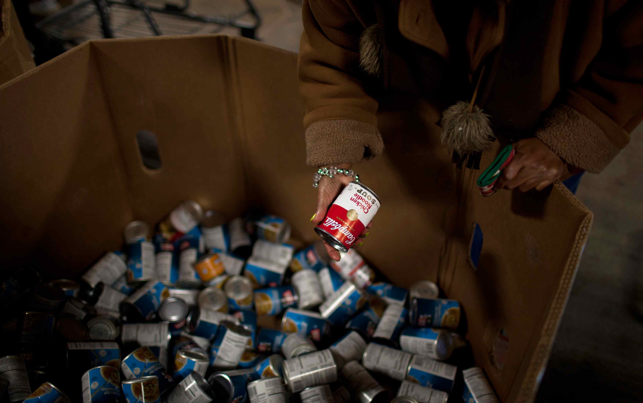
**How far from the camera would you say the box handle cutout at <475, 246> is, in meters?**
around 1.000 meters

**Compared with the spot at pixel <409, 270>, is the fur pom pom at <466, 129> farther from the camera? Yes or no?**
no

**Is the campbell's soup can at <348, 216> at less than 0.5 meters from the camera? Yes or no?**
no

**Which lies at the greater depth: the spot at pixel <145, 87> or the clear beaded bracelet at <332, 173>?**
the spot at pixel <145, 87>

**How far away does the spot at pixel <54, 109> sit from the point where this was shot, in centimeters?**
around 93.8 centimeters

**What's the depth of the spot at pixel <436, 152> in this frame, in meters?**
around 0.919 meters

